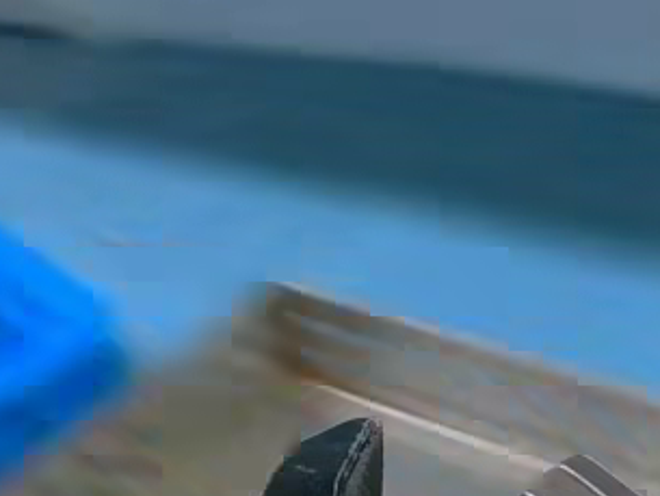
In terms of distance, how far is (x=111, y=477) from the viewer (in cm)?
25.9

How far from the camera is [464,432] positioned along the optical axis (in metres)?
0.255

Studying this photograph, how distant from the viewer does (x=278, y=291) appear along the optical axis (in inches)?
11.98

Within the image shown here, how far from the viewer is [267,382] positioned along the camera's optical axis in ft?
0.949

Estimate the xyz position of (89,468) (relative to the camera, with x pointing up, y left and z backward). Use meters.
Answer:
(-0.067, 0.073, -0.261)

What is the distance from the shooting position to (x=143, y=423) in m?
0.275

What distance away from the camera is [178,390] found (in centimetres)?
28.7

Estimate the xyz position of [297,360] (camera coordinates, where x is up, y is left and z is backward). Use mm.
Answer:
(-39, 11, -295)

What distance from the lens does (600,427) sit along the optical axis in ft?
0.786

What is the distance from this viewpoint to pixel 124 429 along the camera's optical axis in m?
0.273

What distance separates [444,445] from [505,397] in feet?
0.079

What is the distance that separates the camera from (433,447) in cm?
25.2

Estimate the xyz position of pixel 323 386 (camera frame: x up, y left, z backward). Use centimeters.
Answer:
(-4.7, 0.2, -28.6)
